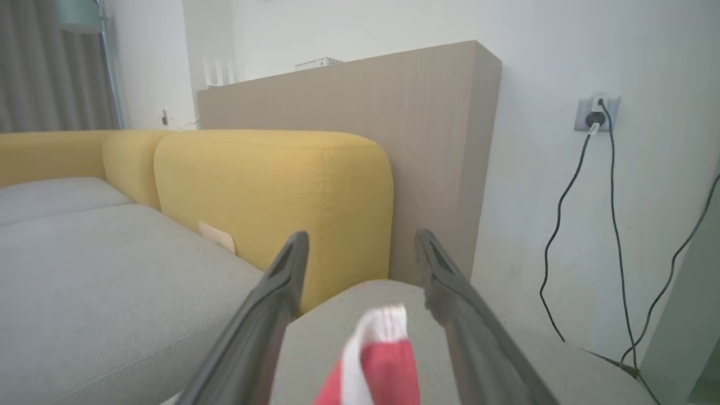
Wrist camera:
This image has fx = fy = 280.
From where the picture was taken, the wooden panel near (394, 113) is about 77.3 centimeters away.
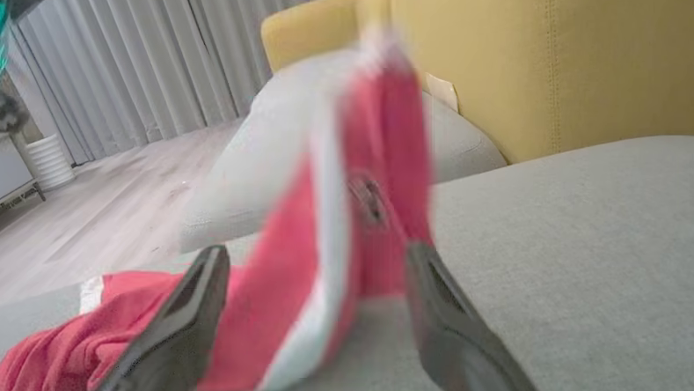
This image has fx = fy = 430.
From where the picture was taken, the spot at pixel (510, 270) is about 30.7 centimeters away.
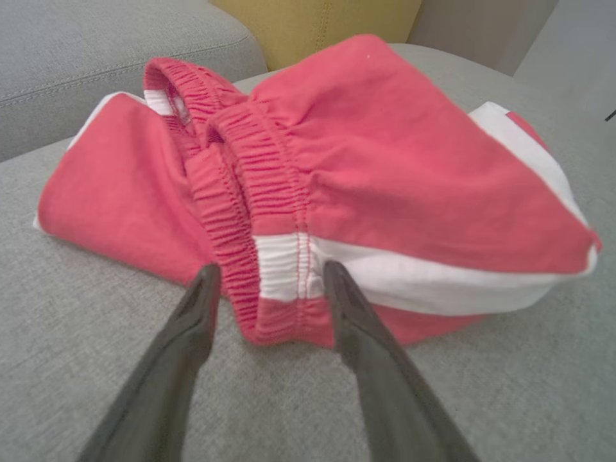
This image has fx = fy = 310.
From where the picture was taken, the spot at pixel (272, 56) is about 53.6 centimeters away.
